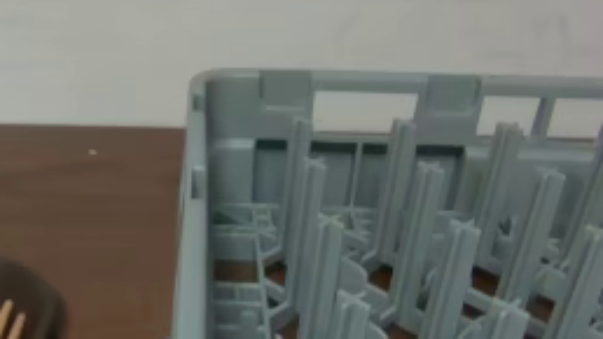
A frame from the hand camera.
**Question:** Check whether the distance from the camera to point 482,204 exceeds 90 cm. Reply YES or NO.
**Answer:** NO

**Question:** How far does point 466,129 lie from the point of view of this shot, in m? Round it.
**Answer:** 0.43 m

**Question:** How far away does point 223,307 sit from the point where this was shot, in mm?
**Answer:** 380 mm

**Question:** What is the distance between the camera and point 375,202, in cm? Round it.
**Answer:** 46 cm

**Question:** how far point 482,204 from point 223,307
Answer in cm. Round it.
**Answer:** 15 cm

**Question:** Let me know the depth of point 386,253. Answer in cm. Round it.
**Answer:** 44 cm

